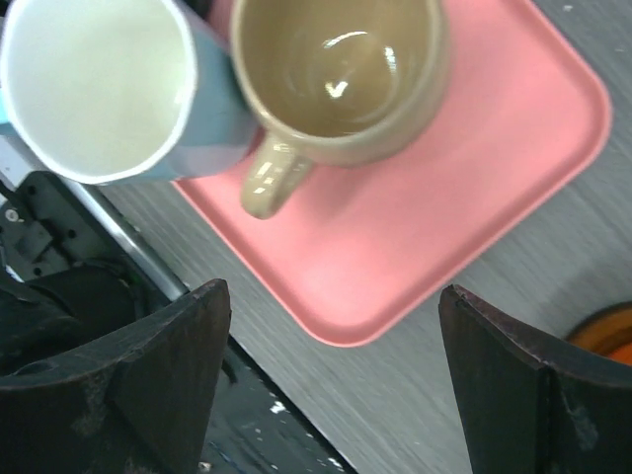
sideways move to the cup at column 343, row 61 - right by 4mm
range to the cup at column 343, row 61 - 248mm
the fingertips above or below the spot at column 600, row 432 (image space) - above
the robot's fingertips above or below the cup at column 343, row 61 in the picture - below
